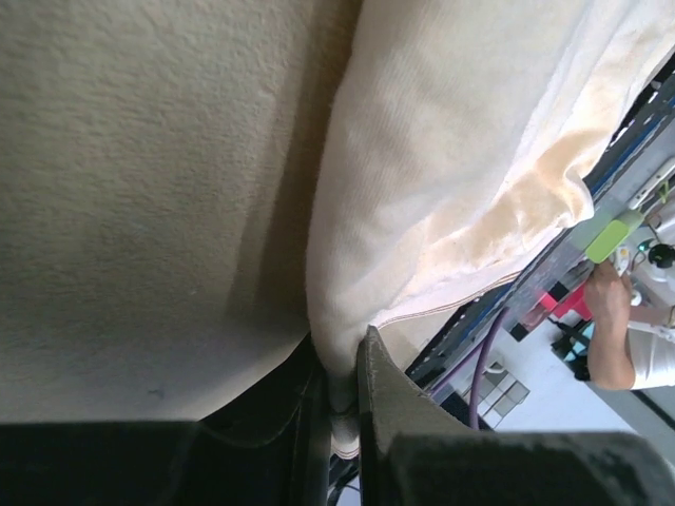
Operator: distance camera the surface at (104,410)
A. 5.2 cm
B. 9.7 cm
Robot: B
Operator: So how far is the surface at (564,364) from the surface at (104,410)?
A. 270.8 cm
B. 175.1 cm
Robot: A
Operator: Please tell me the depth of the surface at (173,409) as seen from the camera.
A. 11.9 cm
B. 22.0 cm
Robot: A
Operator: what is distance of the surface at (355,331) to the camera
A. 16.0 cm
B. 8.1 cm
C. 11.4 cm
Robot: C
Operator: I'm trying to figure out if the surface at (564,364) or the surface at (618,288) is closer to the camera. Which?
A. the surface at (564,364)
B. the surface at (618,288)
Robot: B
